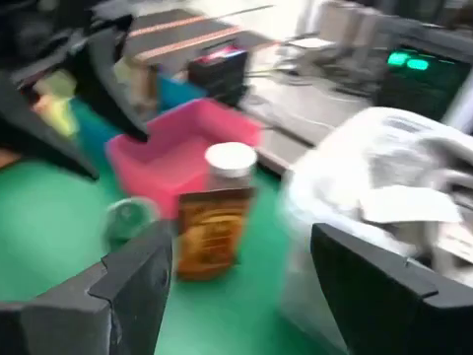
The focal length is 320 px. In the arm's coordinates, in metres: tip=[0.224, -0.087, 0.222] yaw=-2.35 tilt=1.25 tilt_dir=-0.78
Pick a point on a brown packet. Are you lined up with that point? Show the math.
Brown packet: at (213, 210)
Spot straight below the gripper: below the image
Gap right in the image: about -0.010 m
Gap up in the image: about 0.135 m
Image right, in the arm's axes = (cos(yaw), sin(yaw)) = (cos(-2.35), sin(-2.35)) = (-0.703, -0.711)
Image up, in the arm's axes = (-sin(yaw), cos(yaw)) = (0.711, -0.703)
Move = gap right * image right + gap up * image up = -0.010 * (-0.703, -0.711) + 0.135 * (0.711, -0.703) = (0.103, -0.088) m
Goal = tip + move = (0.224, -0.087) + (0.103, -0.088) = (0.327, -0.175) m
Length of the move = sqrt(0.103^2 + (-0.088)^2) = 0.135 m
Lined up (within 0.02 m)? 0.135 >= 0.02, so no
